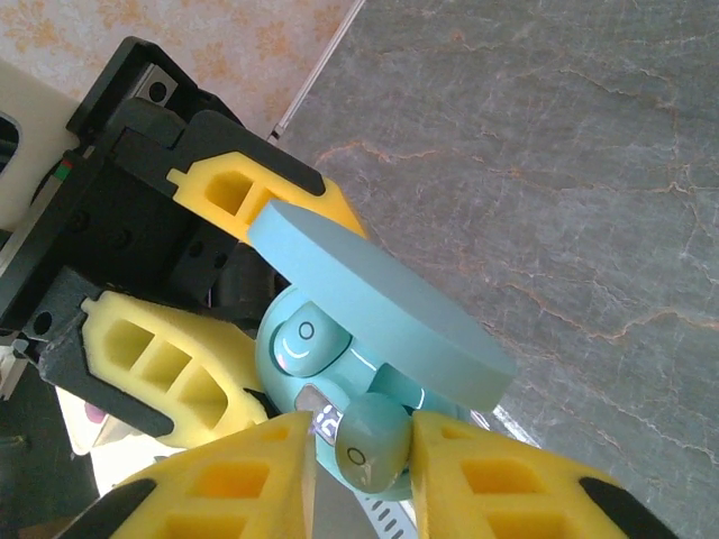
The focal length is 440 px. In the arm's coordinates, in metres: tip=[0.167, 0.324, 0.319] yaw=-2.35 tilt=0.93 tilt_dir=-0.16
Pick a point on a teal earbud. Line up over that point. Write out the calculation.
Teal earbud: pixel (310, 339)
Going straight down, the gripper lands at: (365, 430)
Gap right in the image ≈ -0.013 m
Gap up in the image ≈ 0.020 m
Image right, in the arm's axes = (cos(yaw), sin(yaw)) = (cos(-2.35), sin(-2.35)) = (-0.703, -0.711)
Image up, in the arm's axes = (-sin(yaw), cos(yaw)) = (0.711, -0.703)
Move = gap right · image right + gap up · image up = -0.013 · (-0.703, -0.711) + 0.020 · (0.711, -0.703) = (0.023, -0.005) m
Target = tip + move = (0.167, 0.324) + (0.023, -0.005) = (0.190, 0.319) m
Length of the move = √(0.023² + (-0.005)²) = 0.024 m
Lined up already (within 0.02 m)? 0.024 ≥ 0.02, so no
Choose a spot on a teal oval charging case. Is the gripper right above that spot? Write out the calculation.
Teal oval charging case: pixel (375, 339)
Going straight down, the gripper lands at: (365, 430)
Gap right in the image ≈ 0.018 m
Gap up in the image ≈ 0.016 m
Image right, in the arm's axes = (cos(yaw), sin(yaw)) = (cos(-2.35), sin(-2.35)) = (-0.703, -0.711)
Image up, in the arm's axes = (-sin(yaw), cos(yaw)) = (0.711, -0.703)
Move = gap right · image right + gap up · image up = 0.018 · (-0.703, -0.711) + 0.016 · (0.711, -0.703) = (-0.001, -0.024) m
Target = tip + move = (0.167, 0.324) + (-0.001, -0.024) = (0.166, 0.300) m
Length of the move = √((-0.001)² + (-0.024)²) = 0.024 m
Lined up (within 0.02 m)? 0.024 ≥ 0.02, so no
